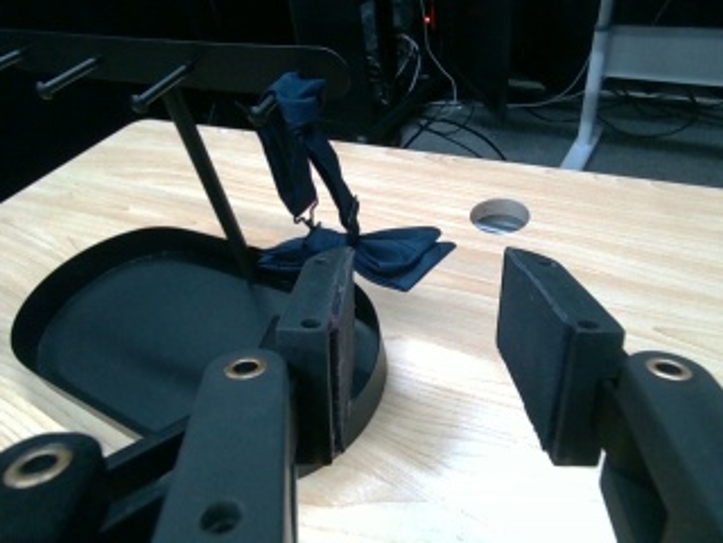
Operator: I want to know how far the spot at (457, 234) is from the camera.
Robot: 406 mm
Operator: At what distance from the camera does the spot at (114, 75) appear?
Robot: 290 mm
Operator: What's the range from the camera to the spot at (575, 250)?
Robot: 368 mm
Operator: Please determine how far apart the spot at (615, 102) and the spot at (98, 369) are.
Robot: 1964 mm
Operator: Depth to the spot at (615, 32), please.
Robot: 1344 mm
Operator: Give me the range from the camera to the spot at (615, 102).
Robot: 1792 mm
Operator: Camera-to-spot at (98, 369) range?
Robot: 363 mm
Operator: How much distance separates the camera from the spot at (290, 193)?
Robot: 266 mm
